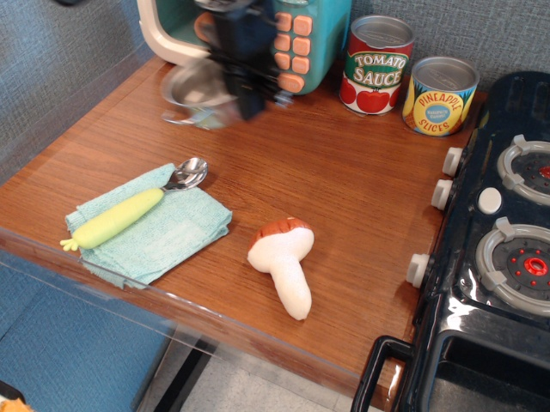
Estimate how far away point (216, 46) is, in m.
0.43
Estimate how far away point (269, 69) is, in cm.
40.4
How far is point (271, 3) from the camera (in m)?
0.40
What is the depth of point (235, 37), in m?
0.40
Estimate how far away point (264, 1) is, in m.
0.39
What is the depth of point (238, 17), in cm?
38.0
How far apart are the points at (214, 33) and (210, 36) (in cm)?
0.5
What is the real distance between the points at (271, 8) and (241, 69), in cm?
5.8
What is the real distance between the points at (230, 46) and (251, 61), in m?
0.02
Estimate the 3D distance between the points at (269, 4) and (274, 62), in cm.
4.3
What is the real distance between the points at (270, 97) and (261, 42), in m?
0.04
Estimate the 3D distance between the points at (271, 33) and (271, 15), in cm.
1.6
